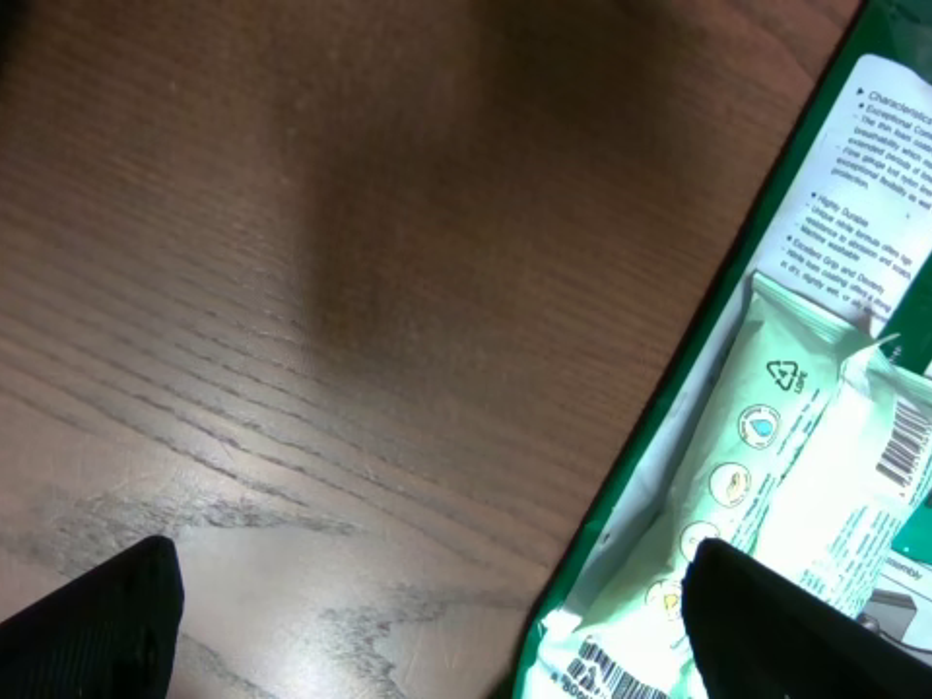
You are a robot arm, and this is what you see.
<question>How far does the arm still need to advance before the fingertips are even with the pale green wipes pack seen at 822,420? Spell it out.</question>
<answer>eighty-five millimetres</answer>
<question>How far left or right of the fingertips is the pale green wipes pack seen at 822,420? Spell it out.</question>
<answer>right: one hundred sixteen millimetres</answer>
